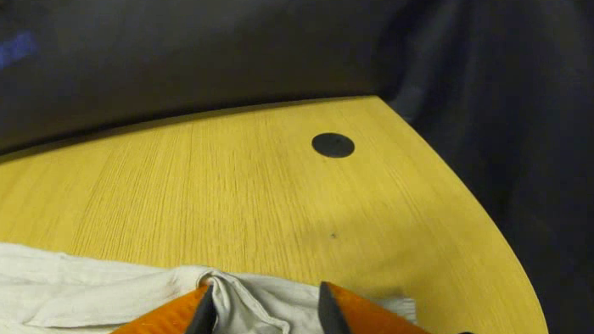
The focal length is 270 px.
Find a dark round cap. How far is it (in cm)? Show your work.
Position in the image: (332, 143)
Edge pixels: (311, 145), (355, 145)
Size in pixels = 355 - 311 = 44 px
Physical size ~ 5.8 cm
Distance from the camera = focal length * physical size / size in pixels = 270 * 5.8 / 44 = 35.6 cm
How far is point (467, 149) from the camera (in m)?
0.444
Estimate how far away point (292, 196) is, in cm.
27.6
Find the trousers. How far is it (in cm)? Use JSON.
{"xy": [75, 297], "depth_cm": 17.1}
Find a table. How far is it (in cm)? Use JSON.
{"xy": [228, 187], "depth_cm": 28.5}
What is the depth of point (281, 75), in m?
0.339
